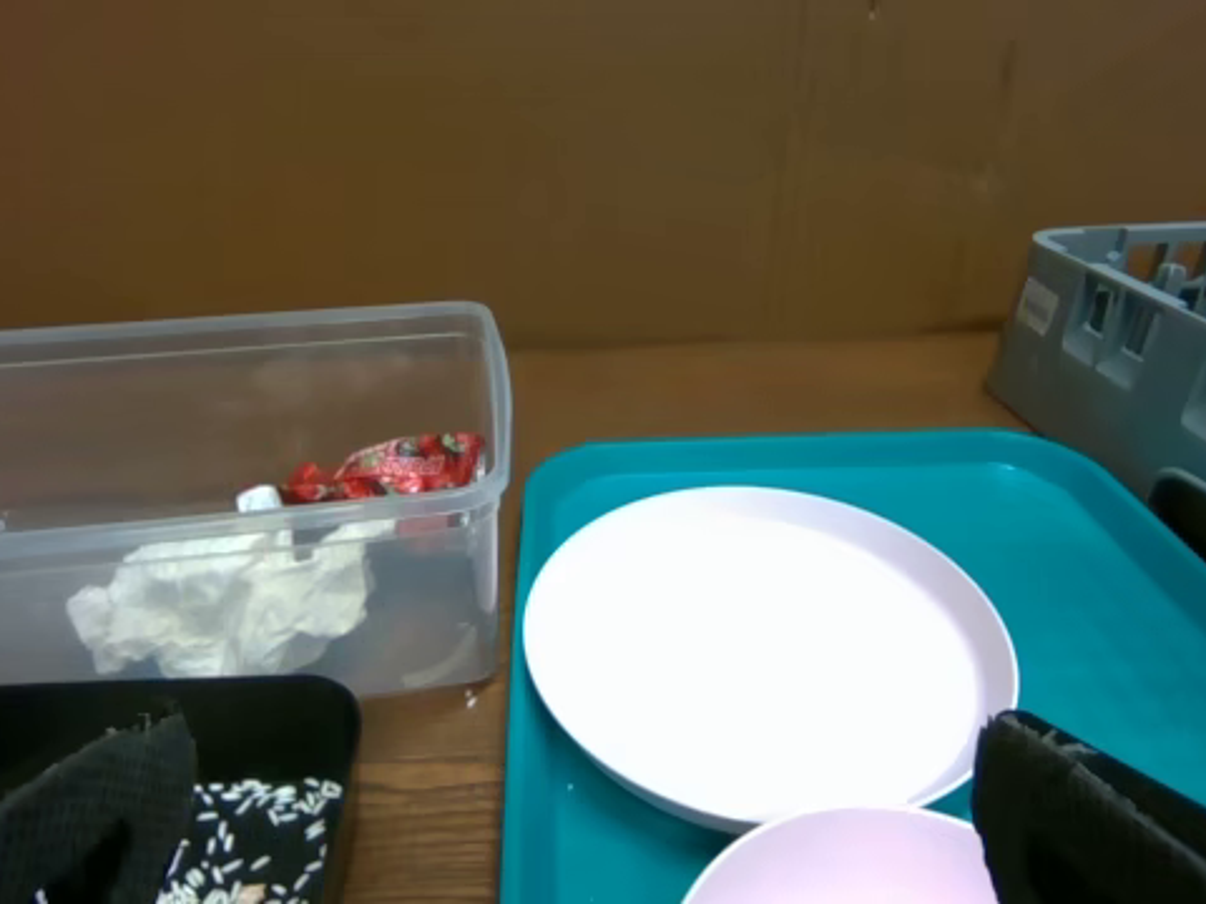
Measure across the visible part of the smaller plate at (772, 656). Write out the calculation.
True size ~ 18.3 cm
Edge pixels: (535, 687), (998, 619)
Apparent size = sqrt((998 - 535)**2 + (687 - 619)**2) = 468 px
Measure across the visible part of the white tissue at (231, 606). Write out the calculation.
True size ~ 9.7 cm
Edge pixels: (75, 623), (367, 592)
Apparent size = sqrt((367 - 75)**2 + (623 - 592)**2) = 294 px
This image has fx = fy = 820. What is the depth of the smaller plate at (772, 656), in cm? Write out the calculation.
Distance from the camera = focal length * true size / apparent size = 820 * 18.3 / 468 = 32.1 cm
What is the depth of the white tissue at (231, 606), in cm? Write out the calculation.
Distance from the camera = focal length * true size / apparent size = 820 * 9.7 / 294 = 27.1 cm
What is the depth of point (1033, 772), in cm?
8.4
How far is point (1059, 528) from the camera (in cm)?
40.5
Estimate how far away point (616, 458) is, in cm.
45.6
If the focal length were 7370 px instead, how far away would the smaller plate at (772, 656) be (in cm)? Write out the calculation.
Distance from the camera = focal length * true size / apparent size = 7370 * 18.3 / 468 = 288.2 cm
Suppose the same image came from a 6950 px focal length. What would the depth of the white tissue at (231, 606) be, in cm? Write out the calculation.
Distance from the camera = focal length * true size / apparent size = 6950 * 9.7 / 294 = 229.3 cm
